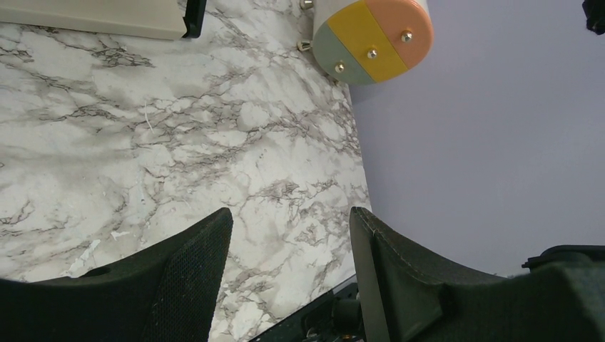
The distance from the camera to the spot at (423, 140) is 78.3 cm.
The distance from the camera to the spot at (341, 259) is 65.3 cm.
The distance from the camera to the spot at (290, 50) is 64.3 cm.
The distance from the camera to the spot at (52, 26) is 29.9 cm.
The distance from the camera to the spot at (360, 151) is 82.8 cm.
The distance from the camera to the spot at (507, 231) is 68.4 cm.
